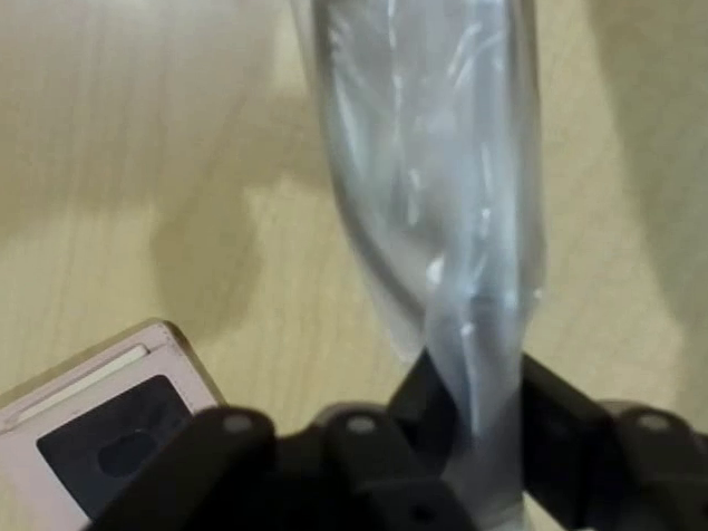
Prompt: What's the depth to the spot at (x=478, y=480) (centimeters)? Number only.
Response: 10.4

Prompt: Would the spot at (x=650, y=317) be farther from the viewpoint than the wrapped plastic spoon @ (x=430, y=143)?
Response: yes

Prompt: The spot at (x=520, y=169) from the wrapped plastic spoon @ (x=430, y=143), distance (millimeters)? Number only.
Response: 16

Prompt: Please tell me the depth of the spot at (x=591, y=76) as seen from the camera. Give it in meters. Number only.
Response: 0.284

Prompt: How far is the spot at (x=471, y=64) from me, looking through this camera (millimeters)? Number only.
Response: 140

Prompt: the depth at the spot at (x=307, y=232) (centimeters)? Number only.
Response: 32.1

